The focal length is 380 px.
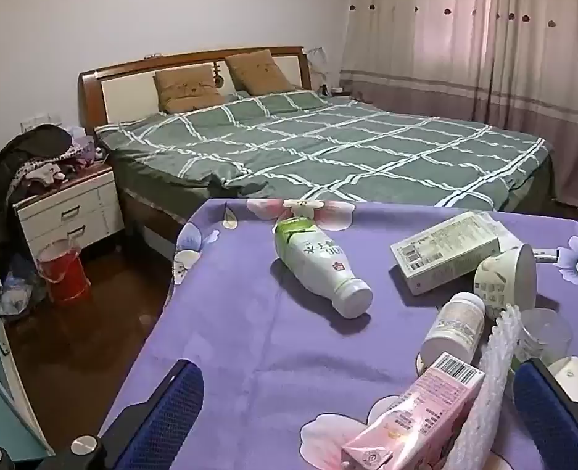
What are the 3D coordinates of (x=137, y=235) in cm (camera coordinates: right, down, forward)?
(-83.5, -0.5, 196.7)

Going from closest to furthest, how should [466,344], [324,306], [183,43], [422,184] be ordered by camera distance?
[466,344]
[324,306]
[422,184]
[183,43]

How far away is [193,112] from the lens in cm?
210.7

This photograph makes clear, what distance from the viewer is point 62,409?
1.115 meters

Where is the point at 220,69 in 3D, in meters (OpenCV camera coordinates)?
(-0.516, -1.164, 2.487)

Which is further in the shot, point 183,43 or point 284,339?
point 183,43

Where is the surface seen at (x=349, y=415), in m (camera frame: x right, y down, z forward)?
(0.045, 0.144, 0.277)

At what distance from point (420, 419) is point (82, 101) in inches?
94.34

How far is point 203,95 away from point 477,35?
2183 millimetres

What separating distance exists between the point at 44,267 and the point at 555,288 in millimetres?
1917

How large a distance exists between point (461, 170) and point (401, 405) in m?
1.245

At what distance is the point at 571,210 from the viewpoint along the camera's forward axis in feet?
7.599

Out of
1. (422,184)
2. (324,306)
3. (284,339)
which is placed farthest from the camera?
(422,184)

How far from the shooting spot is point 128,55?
2068 millimetres

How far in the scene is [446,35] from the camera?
269.6 centimetres

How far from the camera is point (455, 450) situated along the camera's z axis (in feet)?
0.599

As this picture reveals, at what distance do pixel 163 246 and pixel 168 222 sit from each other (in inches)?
7.90

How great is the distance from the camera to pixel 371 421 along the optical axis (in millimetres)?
268

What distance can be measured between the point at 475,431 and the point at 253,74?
8.939 feet

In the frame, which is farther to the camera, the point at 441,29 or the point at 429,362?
the point at 441,29

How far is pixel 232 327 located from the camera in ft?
1.253

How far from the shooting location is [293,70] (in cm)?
298.1

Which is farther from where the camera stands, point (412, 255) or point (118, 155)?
point (118, 155)
